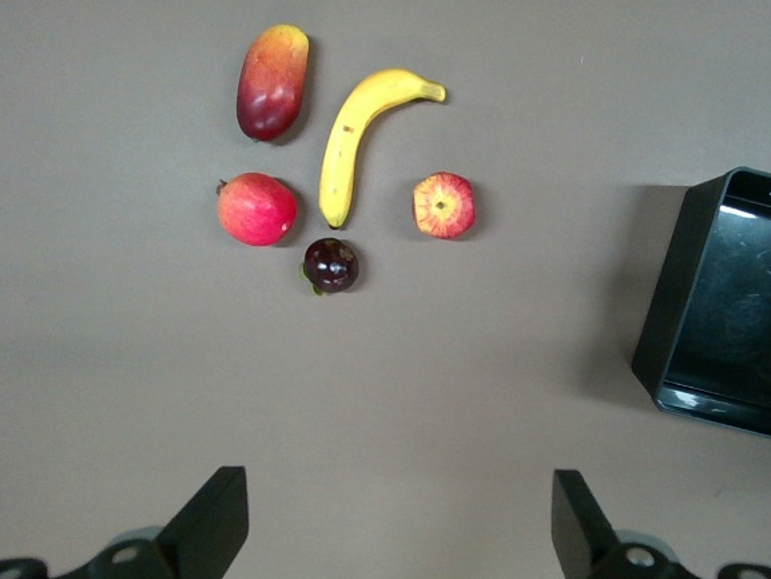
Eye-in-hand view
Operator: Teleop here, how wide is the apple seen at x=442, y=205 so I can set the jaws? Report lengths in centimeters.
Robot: 6.2 centimeters
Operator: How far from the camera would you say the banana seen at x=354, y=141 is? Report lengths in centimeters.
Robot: 54.6 centimeters
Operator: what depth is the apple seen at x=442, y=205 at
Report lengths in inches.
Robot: 20.6 inches
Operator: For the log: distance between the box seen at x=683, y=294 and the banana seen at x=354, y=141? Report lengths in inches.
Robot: 14.5 inches
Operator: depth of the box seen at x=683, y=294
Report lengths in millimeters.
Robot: 506 millimeters
